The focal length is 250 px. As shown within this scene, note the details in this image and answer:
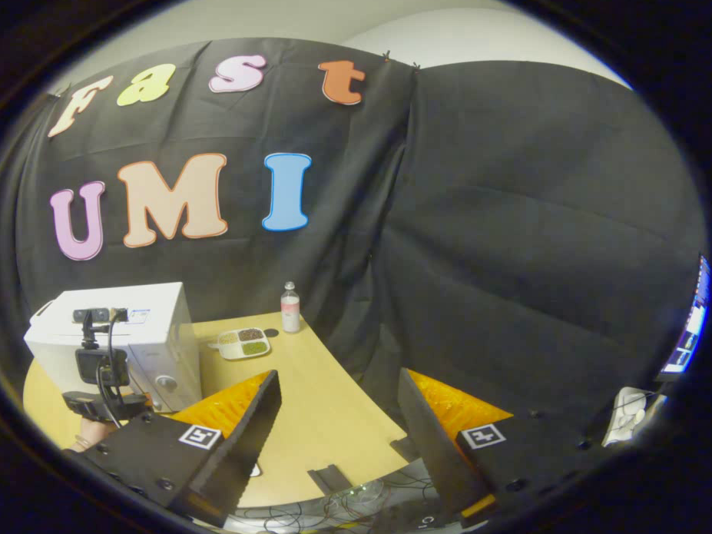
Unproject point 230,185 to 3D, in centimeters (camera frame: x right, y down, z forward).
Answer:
(-39.8, -29.8, 66.6)

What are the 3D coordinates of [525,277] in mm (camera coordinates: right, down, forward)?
(434, 29, 512)

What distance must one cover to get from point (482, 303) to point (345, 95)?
0.968 metres

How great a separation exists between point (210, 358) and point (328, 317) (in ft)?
1.802

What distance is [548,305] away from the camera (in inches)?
18.16

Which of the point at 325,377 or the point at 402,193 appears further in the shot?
the point at 402,193

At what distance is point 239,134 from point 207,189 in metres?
0.229

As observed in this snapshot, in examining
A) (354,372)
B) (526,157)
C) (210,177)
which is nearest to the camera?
(526,157)

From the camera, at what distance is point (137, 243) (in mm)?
551

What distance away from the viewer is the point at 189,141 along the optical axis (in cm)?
53.6

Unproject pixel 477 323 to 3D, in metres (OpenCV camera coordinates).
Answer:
(0.356, 0.185, 0.632)

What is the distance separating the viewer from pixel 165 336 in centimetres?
31.3

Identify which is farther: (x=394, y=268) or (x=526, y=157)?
(x=394, y=268)

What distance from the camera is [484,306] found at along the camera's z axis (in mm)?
616

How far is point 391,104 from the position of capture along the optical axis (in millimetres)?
803

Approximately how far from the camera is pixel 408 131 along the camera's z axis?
2.794 feet

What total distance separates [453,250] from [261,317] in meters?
0.721

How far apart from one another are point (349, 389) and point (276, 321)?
0.431 m

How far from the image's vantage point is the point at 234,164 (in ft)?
2.120

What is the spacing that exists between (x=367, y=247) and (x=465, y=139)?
1.985 feet

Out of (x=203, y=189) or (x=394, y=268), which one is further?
(x=394, y=268)

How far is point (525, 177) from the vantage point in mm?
503

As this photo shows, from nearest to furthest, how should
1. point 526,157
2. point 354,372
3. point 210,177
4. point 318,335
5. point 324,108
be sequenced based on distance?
1. point 526,157
2. point 210,177
3. point 324,108
4. point 318,335
5. point 354,372
